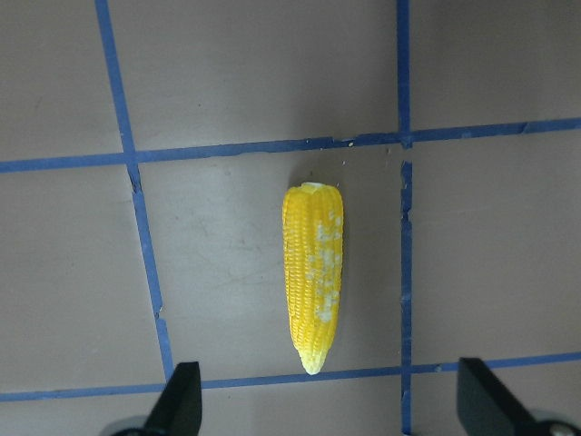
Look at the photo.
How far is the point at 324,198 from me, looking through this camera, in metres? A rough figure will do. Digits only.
0.34
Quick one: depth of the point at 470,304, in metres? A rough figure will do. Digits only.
0.41
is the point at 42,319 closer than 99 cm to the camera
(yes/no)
Yes.
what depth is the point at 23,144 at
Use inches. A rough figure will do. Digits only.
14
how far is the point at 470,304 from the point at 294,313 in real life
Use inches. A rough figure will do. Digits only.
7
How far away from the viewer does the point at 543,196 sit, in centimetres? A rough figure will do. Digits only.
38
